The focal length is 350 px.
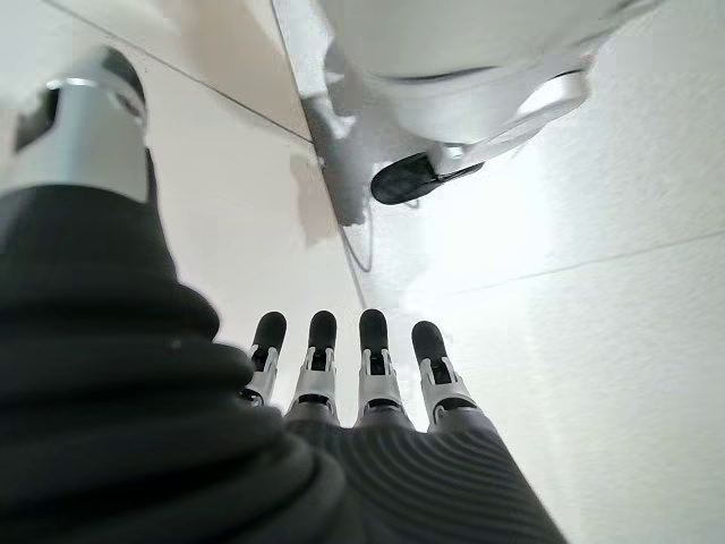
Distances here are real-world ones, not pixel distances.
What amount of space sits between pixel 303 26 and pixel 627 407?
76.9 centimetres

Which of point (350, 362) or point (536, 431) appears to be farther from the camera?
point (536, 431)

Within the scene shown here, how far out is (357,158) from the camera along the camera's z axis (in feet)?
1.935

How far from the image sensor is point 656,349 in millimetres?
533

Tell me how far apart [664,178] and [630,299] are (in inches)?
6.82

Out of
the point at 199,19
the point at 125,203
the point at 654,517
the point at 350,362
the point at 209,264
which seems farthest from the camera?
the point at 654,517

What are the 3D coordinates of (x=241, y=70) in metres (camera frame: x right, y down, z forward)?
(-0.093, -0.175, 0.350)

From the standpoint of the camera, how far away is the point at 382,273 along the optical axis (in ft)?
1.979

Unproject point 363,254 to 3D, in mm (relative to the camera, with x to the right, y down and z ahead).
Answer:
(42, 5, 606)

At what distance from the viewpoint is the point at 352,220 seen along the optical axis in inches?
23.75

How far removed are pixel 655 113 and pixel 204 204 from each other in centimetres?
59.4

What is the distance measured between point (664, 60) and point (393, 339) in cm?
53.8

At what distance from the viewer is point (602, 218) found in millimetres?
525

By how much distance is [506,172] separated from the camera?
54.5cm

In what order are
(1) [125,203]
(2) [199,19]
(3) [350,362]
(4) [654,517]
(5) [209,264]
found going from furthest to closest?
(4) [654,517] → (3) [350,362] → (2) [199,19] → (5) [209,264] → (1) [125,203]

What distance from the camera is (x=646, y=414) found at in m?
0.547

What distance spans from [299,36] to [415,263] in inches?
16.18

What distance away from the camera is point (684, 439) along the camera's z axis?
53.8cm

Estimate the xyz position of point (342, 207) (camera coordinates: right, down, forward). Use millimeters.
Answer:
(7, -75, 605)

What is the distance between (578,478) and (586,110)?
22.02 inches

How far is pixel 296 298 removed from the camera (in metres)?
0.327

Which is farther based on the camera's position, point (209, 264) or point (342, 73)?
point (342, 73)

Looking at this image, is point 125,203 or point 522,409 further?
point 522,409
